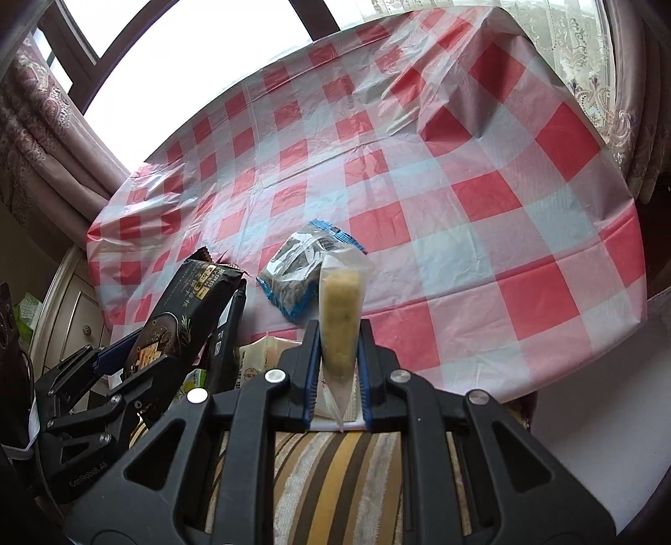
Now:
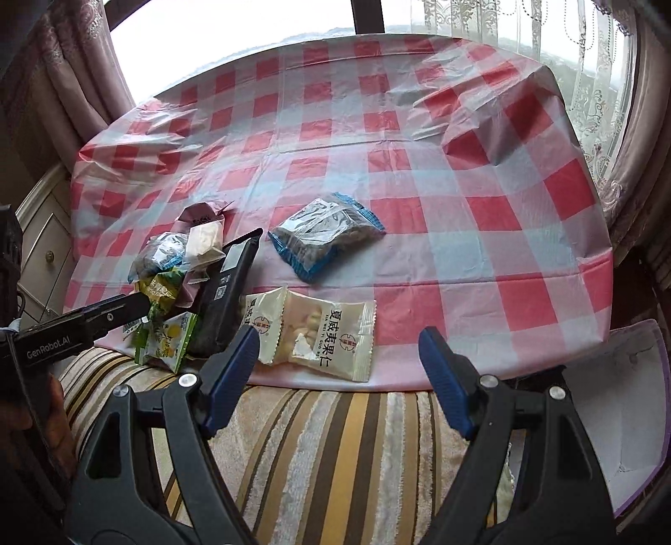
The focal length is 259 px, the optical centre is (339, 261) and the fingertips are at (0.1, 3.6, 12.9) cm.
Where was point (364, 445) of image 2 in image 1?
[344, 489]
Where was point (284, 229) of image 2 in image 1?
[267, 273]
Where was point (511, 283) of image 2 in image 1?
[515, 278]
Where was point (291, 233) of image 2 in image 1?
[272, 277]
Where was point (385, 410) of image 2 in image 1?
[371, 452]
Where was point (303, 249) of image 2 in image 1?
[283, 292]
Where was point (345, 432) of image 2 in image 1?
[328, 475]
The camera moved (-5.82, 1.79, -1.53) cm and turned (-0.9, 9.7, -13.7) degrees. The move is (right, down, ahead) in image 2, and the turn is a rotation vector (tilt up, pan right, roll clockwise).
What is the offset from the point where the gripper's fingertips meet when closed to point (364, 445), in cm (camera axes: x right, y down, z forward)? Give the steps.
Same point in image 1: (344, 489)
Lens distortion: too large to triangulate
Depth: about 11.0 cm
Right of the camera: about 1.3 cm
Down from the camera: about 9.7 cm
Offset = (right, down, depth) - fingertips = (1.3, 9.7, 11.0) - (0.1, 3.6, 12.9) = (1.2, 6.1, -1.9) cm
If I closed now, would that point be between the fingertips? no
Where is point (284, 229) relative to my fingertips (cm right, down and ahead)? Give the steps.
Same point in image 1: (267, 273)
Lens distortion: small
With the camera's turn undone = (267, 273) rotated by (0.9, -9.7, 13.7) degrees = (217, 246)
Disparity in x = 217 - 284 = -67 px
Pixels from centre = 217 - 339 = -122 px
Depth = (focal length * move right - pixels from centre * move ahead) / disparity = (259 * (-5.82) - (-122) * (-1.53)) / (-67) = (-1507.38 - 186.66) / (-67) = -1694.04 / (-67) = 25.3 cm
Right of the camera: about -5.6 cm
Down from the camera: about -3.2 cm
Offset = (right, down, depth) - fingertips = (-5.6, -3.2, 25.3) - (0.1, 3.6, 12.9) = (-5.7, -6.8, 12.4) cm
If I closed now, would that point be between the fingertips? no
